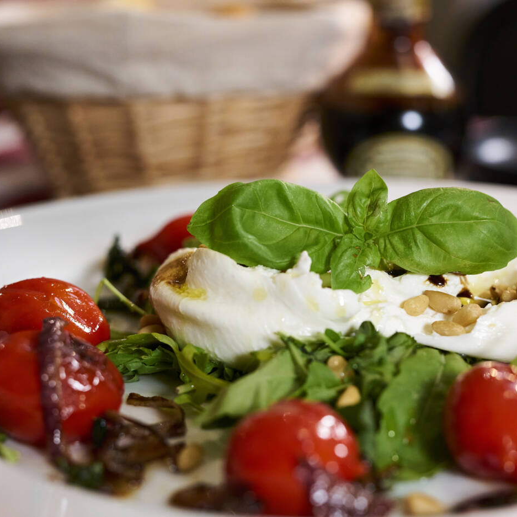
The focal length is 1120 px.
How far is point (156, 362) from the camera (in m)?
0.261
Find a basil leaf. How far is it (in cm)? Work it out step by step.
Pixel: (270, 224)
Edges: (191, 219), (345, 229)
Apparent size = √((345 - 191)² + (229 - 219)²) = 154 px
Actual size ≈ 3.5 cm
Depth = focal length · actual size / apparent size = 1120 · 3.5 / 154 = 25.5 cm
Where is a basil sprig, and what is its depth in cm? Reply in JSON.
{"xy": [358, 230], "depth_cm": 26.3}
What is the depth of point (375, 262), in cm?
26.2
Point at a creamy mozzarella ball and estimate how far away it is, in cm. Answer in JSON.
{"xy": [312, 308], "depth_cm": 25.0}
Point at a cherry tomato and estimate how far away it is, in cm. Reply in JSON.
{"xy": [24, 388], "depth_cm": 22.9}
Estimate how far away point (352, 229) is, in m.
0.263
